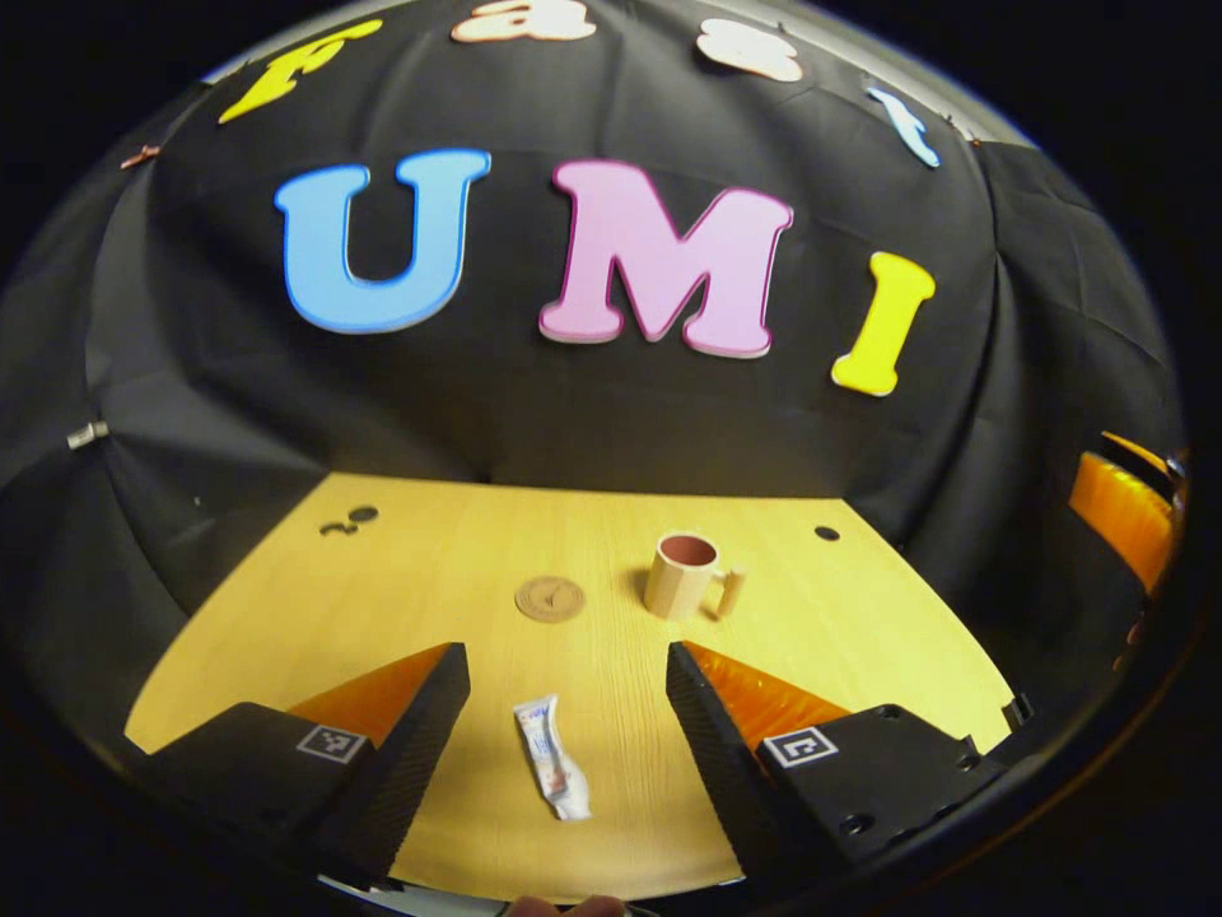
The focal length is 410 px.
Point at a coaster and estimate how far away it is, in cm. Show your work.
Location: (549, 597)
Opposite edges: (514, 599), (584, 599)
Size in the image = 584 - 514 = 70 px
Real size ≈ 9.0 cm
Distance = focal length * real size / size in the image = 410 * 9.0 / 70 = 52.7 cm
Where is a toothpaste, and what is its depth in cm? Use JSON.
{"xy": [551, 772], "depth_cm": 26.4}
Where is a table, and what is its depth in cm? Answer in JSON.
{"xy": [371, 599], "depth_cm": 45.2}
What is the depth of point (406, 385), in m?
0.58
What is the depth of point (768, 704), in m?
0.09
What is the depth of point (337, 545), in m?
0.53
